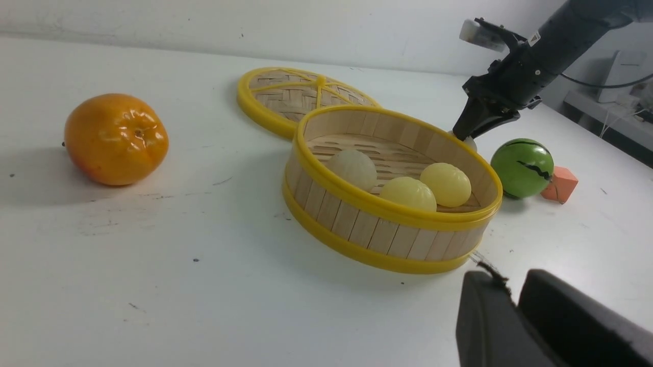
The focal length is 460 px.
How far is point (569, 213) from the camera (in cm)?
63.0
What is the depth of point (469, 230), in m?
0.43
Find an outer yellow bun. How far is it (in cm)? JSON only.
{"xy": [443, 177], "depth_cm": 48.2}
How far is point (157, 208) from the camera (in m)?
0.41
